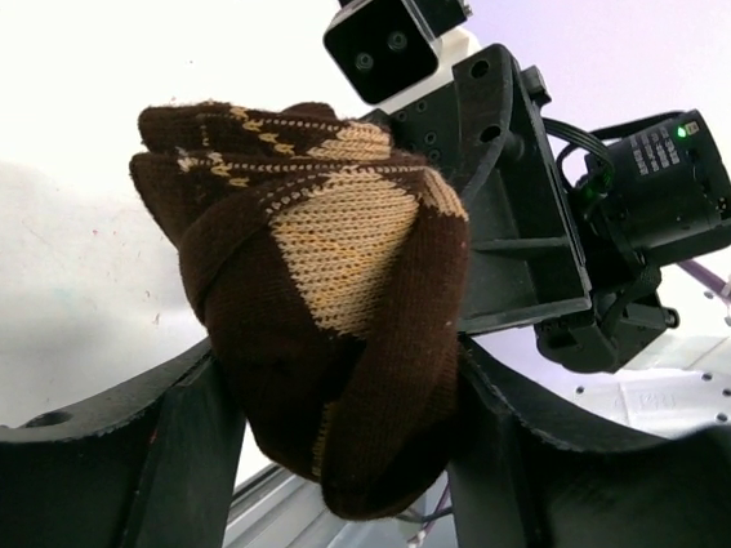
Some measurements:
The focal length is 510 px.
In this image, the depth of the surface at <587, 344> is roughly 28.3 cm.
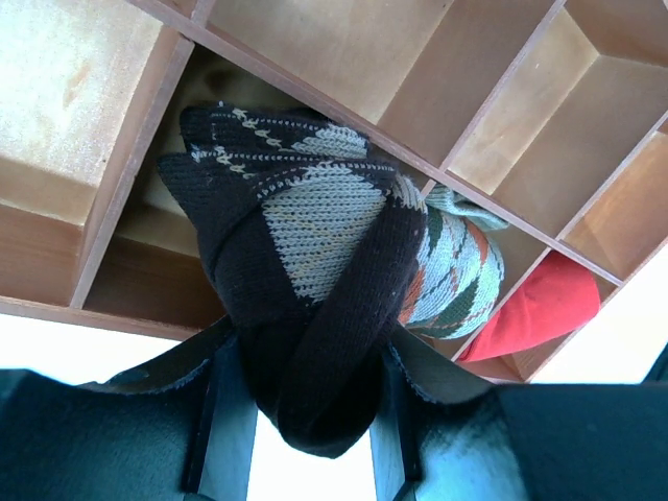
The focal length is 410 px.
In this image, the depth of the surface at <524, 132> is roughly 20.2 cm.
